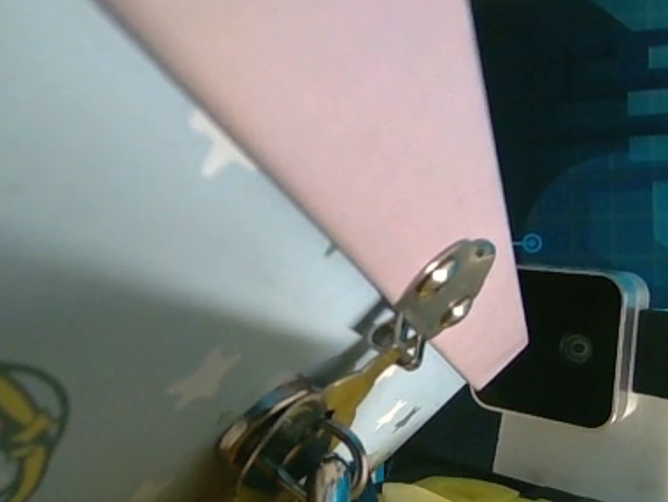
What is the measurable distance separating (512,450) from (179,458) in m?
0.146

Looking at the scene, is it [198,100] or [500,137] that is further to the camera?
[500,137]

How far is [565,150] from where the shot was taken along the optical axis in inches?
25.31

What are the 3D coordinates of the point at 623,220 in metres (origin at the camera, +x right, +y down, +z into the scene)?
(0.260, -0.027, 0.616)

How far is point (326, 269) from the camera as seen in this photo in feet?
0.209

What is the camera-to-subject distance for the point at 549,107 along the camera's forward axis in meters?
0.654

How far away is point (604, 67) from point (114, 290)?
0.674 metres

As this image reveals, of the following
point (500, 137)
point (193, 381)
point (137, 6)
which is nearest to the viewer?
point (137, 6)

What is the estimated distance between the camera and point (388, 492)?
8.8 cm

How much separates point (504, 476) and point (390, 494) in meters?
0.102

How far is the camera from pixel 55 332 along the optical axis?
48 mm

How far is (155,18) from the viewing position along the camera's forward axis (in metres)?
0.038

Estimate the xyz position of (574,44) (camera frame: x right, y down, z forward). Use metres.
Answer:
(0.228, -0.195, 0.656)

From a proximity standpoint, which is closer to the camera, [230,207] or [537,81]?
[230,207]

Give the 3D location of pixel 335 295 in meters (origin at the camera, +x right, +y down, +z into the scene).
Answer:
(0.000, 0.004, 0.067)

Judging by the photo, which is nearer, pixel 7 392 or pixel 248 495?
pixel 7 392

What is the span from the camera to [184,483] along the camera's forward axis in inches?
2.84

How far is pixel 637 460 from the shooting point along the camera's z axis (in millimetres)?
178

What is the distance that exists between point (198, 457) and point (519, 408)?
5.39 inches

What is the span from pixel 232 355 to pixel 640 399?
15.3 centimetres

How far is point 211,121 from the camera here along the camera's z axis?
45 mm

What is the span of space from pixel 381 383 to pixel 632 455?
12.2 centimetres

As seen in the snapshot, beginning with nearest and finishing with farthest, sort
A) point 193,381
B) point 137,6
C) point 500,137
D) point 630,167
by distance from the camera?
point 137,6, point 193,381, point 630,167, point 500,137
